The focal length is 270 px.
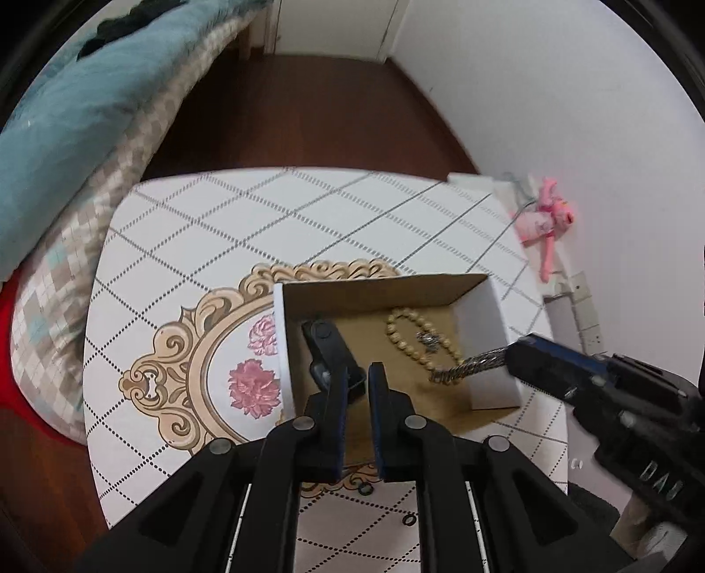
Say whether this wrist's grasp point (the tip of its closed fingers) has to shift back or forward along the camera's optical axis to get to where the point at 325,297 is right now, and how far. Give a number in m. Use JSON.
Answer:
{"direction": "forward", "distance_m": 0.067}

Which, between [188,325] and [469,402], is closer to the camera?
[188,325]

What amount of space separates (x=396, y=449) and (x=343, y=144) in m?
1.135

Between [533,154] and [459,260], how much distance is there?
775mm

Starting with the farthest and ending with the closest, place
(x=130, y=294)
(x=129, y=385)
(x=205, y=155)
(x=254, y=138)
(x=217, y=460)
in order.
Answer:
(x=254, y=138) → (x=205, y=155) → (x=130, y=294) → (x=129, y=385) → (x=217, y=460)

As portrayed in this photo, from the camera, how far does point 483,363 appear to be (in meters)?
0.139

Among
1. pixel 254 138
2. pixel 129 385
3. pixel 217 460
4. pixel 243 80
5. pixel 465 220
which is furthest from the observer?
pixel 243 80

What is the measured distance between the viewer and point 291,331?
22.4 cm

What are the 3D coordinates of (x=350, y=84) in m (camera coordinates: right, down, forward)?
(-0.024, -1.260, 1.221)

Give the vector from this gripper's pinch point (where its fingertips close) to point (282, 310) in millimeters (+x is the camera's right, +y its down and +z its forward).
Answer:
(-44, -28, 31)

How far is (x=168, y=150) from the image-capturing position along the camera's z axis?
780mm

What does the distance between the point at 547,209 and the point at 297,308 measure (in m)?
0.804

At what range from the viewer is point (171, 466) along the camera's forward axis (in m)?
0.157

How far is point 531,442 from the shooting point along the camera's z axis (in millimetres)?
239

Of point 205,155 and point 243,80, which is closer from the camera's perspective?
point 205,155

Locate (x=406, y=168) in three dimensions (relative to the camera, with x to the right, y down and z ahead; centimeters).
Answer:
(21.4, -54.0, 101.0)

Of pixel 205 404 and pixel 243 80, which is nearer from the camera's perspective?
pixel 205 404

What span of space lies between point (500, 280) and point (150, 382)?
398 mm

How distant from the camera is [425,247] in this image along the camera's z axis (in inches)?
11.64

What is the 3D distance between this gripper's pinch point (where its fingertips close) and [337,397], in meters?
0.034

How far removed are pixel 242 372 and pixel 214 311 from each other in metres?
0.060

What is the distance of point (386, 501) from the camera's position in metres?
0.190

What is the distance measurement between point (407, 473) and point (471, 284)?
0.642ft

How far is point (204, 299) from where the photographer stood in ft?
0.717

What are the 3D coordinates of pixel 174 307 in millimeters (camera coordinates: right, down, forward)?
(-165, 7, 208)

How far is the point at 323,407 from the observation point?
94mm

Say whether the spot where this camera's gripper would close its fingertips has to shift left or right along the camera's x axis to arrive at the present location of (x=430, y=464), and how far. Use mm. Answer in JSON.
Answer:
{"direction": "right", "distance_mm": 21}
